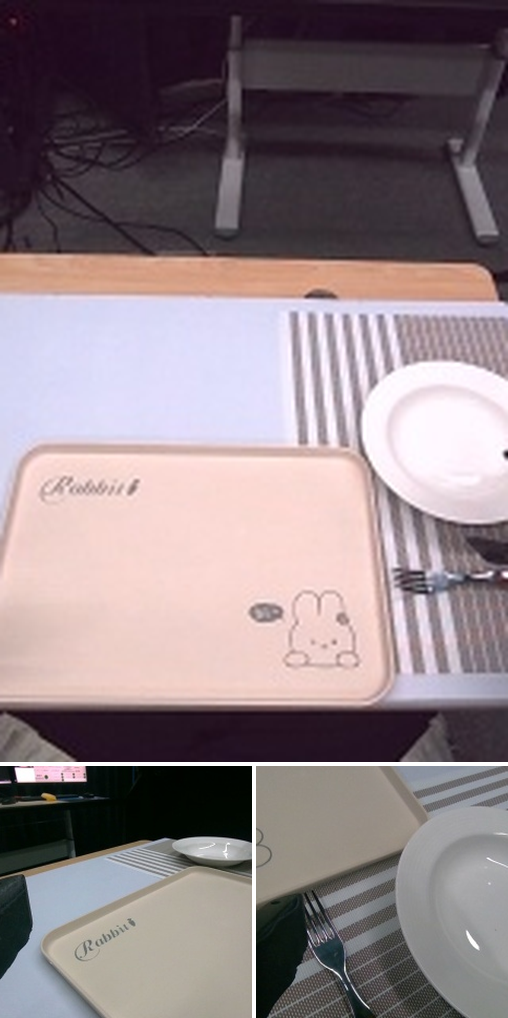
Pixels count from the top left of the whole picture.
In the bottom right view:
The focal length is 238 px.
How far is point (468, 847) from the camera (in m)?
0.239
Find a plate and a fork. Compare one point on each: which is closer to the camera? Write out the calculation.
Plate: at (500, 904), depth ≈ 23.3 cm
Fork: at (329, 947), depth ≈ 18.9 cm
Depths: 18.9 < 23.3
Answer: fork
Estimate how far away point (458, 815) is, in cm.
23.5
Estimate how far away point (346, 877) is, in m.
0.223
